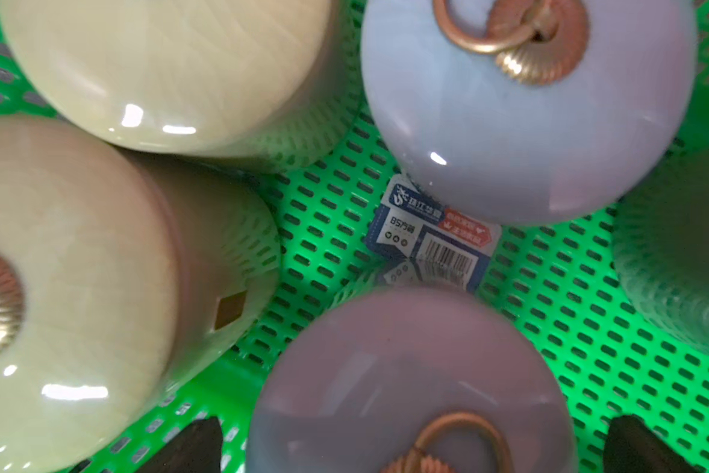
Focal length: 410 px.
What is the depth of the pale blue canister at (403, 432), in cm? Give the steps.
Actual span ~ 7.7 cm
Opposite edges: (249, 432), (573, 432)
Span in the image = 573 - 249 = 324 px
Depth = focal length * actual span / span in the image = 410 * 7.7 / 324 = 9.7 cm
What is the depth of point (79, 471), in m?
0.125
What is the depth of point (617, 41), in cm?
8.8
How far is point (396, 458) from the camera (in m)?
0.087
